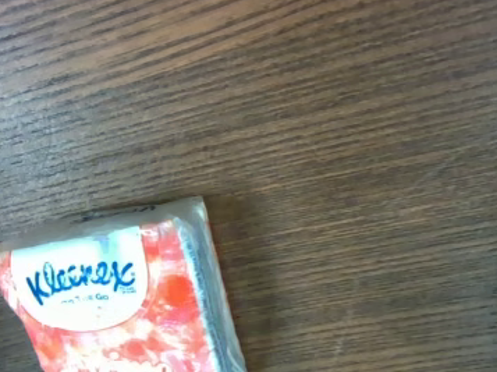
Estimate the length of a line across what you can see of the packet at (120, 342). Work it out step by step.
True span ≈ 5.4 cm
Endpoints: (41, 362), (230, 315)
Apparent span = √((230 − 41)² + (362 − 315)²) = 195 px
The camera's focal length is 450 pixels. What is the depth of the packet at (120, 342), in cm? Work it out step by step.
Distance = focal length × true span / apparent span = 450 × 5.4 / 195 = 12.5 cm
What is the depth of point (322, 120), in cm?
12.3
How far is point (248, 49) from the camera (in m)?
0.12
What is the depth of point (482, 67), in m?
0.12
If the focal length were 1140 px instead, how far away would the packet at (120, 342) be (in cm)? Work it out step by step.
Distance = focal length × true span / apparent span = 1140 × 5.4 / 195 = 31.6 cm
